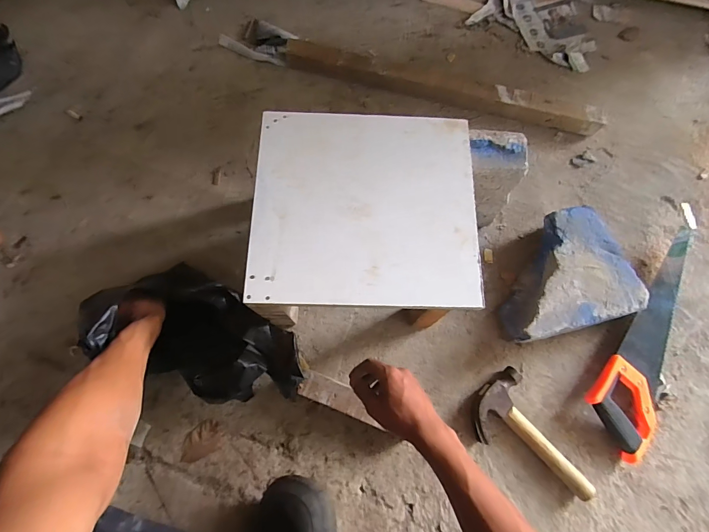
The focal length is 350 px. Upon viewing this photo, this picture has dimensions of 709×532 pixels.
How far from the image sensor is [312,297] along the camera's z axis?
1.407ft

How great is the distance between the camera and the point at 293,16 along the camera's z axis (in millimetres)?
842

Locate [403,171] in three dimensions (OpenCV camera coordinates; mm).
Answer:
(67, -130, 485)

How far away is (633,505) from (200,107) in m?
1.079

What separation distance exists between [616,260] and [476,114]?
403 mm

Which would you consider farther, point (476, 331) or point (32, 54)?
point (32, 54)

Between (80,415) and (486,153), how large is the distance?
1.797ft

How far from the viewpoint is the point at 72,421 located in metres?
0.277

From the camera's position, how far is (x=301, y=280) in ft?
1.425

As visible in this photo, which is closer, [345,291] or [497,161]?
[345,291]

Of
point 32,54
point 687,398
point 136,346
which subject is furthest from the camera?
point 32,54

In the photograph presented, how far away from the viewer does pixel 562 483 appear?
56.1 centimetres

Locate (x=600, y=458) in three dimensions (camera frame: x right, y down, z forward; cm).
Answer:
(40.4, 31.6, 58.2)

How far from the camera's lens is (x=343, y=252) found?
447 mm

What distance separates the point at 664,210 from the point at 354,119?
679mm

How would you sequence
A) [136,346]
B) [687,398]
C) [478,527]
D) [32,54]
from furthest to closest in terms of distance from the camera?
[32,54] → [687,398] → [136,346] → [478,527]

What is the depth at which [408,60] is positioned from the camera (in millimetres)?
825

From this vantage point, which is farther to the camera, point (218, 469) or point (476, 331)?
point (476, 331)

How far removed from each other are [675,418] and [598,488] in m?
0.188

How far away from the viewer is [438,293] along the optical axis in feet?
1.432

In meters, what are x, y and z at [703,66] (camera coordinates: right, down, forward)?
(0.834, -0.477, 0.847)

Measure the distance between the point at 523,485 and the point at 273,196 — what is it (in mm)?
588

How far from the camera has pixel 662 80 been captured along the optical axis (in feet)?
2.712
